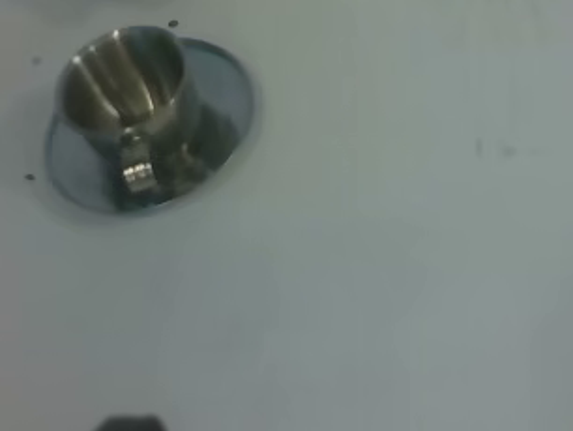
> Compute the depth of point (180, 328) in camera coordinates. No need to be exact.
442 mm
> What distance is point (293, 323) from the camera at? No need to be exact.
430 mm
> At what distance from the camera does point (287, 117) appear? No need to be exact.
491 mm
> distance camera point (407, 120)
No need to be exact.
474 mm
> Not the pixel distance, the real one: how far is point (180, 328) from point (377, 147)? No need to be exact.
111 mm
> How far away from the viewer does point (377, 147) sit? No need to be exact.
469 mm
